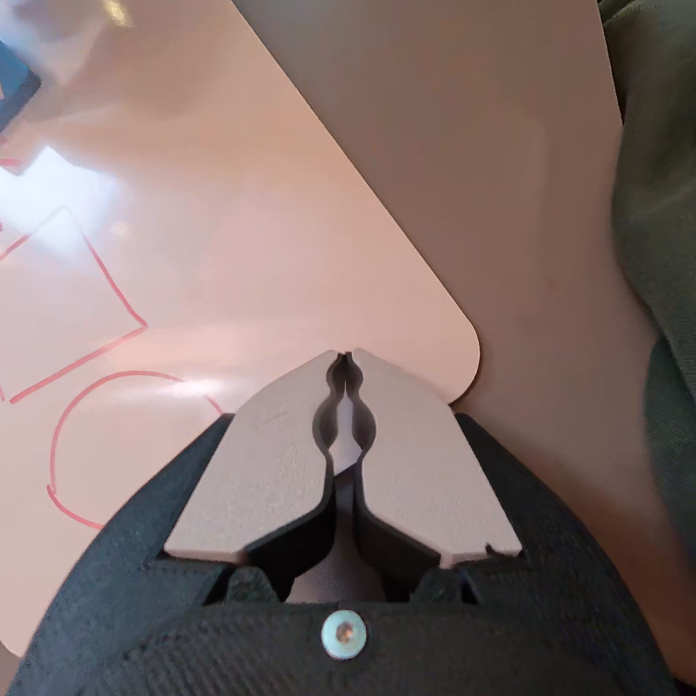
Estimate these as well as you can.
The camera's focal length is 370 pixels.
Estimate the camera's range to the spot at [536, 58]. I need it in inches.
6.6 inches.
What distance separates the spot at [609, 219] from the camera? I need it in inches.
5.8 inches.
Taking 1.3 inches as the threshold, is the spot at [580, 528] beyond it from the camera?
Yes.
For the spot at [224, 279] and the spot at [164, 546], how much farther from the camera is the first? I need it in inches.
4.1 inches.
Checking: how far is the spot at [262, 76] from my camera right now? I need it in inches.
7.3 inches.
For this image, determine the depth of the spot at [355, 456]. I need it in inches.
5.5 inches.
